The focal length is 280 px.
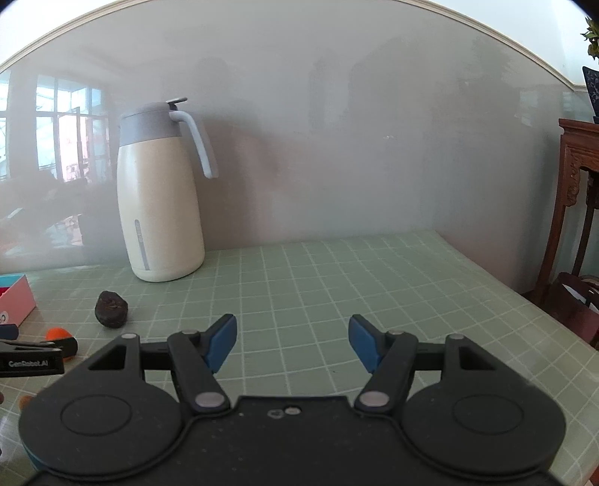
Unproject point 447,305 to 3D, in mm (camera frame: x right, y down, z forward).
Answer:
(190, 63, 308)

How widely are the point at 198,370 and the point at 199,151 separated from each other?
35.0 centimetres

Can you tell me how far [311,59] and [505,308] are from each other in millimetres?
510

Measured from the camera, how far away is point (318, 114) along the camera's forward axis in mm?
463

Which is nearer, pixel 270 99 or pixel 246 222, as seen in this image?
pixel 270 99

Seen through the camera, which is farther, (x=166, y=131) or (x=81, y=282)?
(x=81, y=282)

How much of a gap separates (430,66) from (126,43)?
62.0 centimetres

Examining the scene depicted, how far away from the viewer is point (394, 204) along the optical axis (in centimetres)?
54.6

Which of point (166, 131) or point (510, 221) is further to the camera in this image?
point (510, 221)

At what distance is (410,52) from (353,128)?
0.228m

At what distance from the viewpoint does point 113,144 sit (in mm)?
418

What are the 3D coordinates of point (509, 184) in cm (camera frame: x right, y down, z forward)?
(58.1, -19.2, 57.5)

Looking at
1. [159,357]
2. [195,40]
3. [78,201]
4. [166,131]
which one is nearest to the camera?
[159,357]

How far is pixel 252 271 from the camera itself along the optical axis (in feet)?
1.379

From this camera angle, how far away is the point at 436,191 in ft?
1.804

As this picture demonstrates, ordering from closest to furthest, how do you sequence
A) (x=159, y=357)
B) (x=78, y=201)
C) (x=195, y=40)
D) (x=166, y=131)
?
1. (x=159, y=357)
2. (x=166, y=131)
3. (x=195, y=40)
4. (x=78, y=201)

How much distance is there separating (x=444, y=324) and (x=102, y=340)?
39.7cm

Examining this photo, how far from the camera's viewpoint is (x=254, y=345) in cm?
27.0

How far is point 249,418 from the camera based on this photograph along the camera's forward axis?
0.052m

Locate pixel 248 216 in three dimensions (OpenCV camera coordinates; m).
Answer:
(-0.085, -0.072, 0.511)

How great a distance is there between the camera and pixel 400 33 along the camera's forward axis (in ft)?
1.350

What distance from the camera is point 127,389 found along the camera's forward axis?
0.177 ft

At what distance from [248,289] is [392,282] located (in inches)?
7.82
